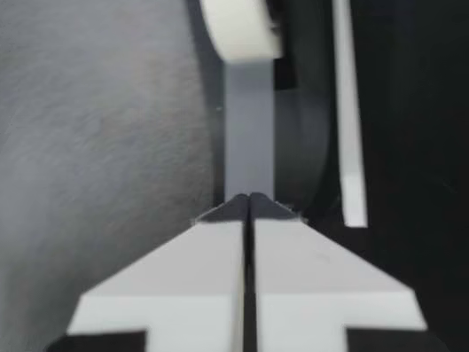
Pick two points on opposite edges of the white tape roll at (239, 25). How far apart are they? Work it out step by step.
True size ≈ 2.4 cm
Edges: (208, 30), (272, 23)
Size in the image = sqrt((272 - 208)^2 + (30 - 23)^2) = 64 px
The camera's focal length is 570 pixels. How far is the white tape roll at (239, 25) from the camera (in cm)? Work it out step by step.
Depth = focal length * true size / size in the image = 570 * 2.4 / 64 = 21.4 cm
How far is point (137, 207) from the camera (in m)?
0.293
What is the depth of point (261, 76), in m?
0.215
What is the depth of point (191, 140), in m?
0.275
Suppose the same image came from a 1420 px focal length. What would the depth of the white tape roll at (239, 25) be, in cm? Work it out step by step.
Depth = focal length * true size / size in the image = 1420 * 2.4 / 64 = 53.2 cm
